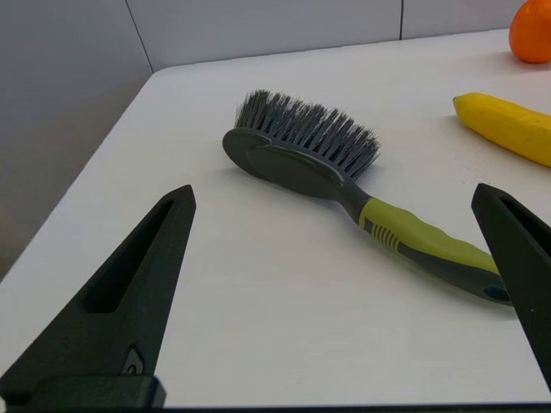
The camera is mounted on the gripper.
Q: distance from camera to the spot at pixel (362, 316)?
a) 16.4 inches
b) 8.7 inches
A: b)
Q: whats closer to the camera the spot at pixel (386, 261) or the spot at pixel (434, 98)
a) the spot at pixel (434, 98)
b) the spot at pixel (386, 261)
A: b)
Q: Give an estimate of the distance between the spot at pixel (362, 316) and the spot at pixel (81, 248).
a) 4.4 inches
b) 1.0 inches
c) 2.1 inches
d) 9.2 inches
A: d)
